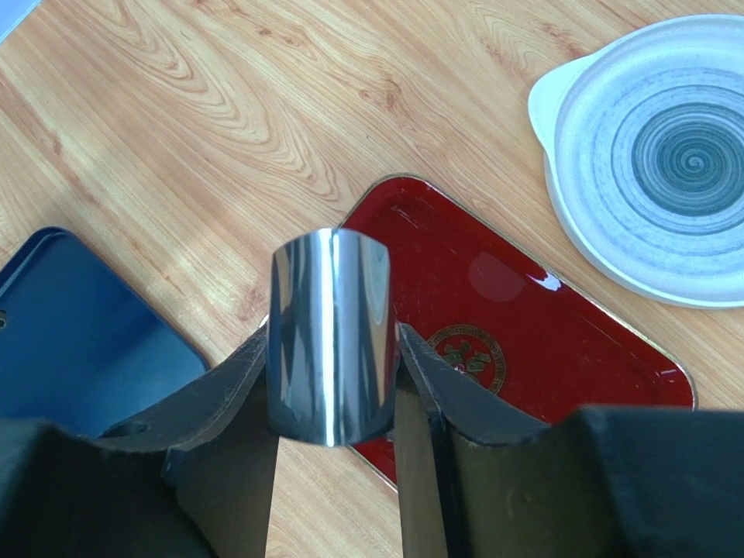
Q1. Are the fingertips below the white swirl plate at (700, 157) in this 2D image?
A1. yes

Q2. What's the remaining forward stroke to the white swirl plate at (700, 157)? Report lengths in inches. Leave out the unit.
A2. 7.1

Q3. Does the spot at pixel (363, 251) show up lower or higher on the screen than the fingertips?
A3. higher

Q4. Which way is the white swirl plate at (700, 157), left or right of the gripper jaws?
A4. right

